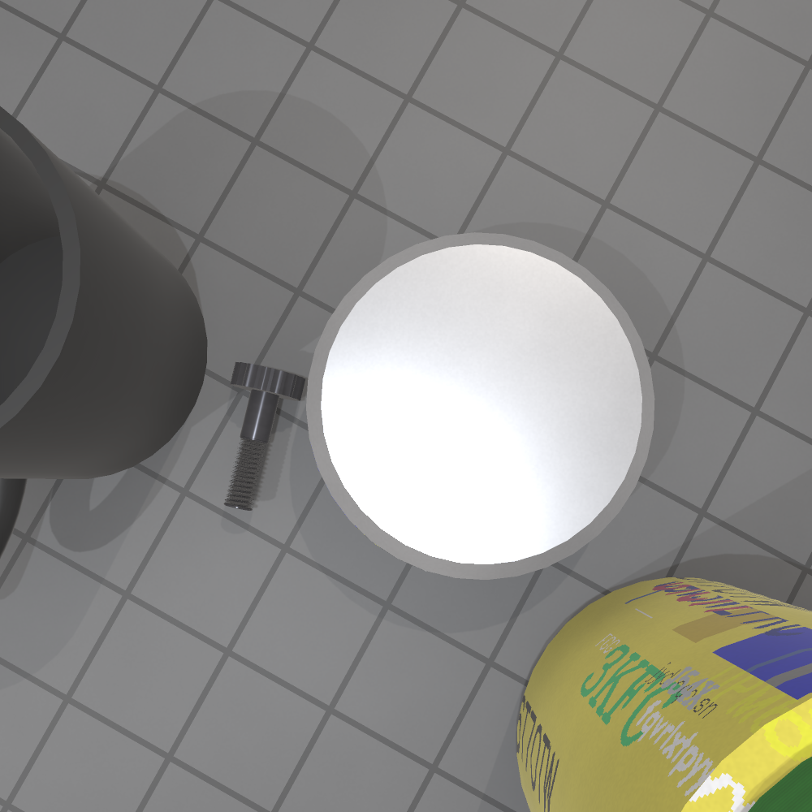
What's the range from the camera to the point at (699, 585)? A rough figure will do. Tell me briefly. Around 0.23 m.
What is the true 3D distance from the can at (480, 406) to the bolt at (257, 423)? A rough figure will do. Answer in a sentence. I'd say 0.06 m.
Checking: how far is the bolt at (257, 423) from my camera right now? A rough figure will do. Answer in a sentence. It's 0.25 m away.
